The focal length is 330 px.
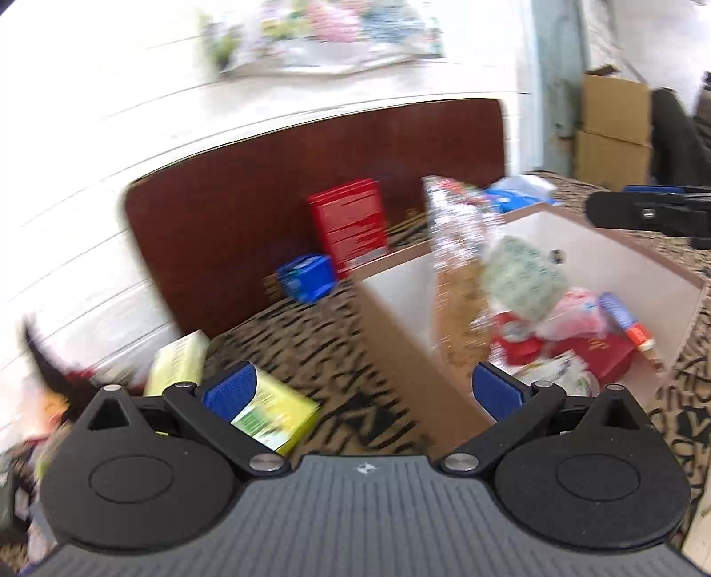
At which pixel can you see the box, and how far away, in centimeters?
(578, 240), 38.2 centimeters

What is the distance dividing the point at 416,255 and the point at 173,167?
0.325 m

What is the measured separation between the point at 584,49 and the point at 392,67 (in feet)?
4.948

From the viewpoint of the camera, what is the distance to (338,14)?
1.251ft

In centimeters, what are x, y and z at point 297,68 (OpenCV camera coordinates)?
(-10.2, -32.7, 41.4)

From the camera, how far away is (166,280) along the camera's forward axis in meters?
0.403

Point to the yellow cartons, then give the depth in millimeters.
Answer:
[276, 415], 293 millimeters

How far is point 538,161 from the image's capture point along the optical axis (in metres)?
0.969

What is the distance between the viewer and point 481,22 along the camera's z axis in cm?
64.4

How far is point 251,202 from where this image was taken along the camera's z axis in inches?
17.53

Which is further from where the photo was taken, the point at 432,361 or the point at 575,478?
the point at 432,361

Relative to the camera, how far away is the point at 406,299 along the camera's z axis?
0.347 meters

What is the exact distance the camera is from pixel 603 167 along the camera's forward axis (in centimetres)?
114.6

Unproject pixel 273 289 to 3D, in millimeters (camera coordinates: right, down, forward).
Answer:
(-146, 5, 515)

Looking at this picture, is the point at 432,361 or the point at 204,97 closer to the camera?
the point at 432,361

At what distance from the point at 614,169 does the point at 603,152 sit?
93 millimetres

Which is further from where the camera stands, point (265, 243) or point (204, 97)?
point (265, 243)

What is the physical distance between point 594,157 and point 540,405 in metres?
1.587

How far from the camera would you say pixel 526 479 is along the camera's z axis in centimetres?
5.0

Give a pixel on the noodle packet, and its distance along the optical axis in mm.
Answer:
[458, 275], 329 mm
